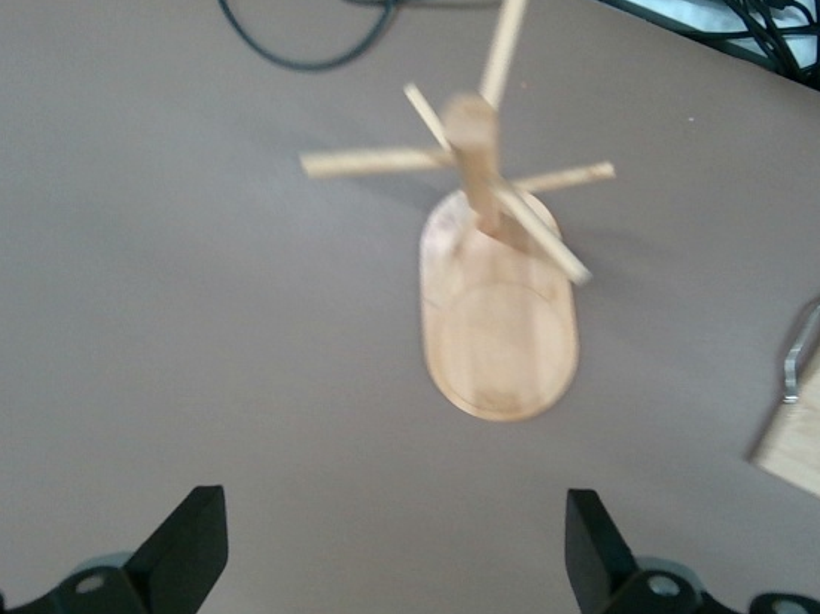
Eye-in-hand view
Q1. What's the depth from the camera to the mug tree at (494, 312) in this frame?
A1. 53.2 cm

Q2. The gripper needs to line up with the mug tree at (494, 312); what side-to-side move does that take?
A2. right: 6.8 cm

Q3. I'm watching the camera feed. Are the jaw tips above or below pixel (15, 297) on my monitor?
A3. below

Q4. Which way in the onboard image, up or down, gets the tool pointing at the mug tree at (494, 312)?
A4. up

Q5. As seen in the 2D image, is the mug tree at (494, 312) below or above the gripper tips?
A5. above

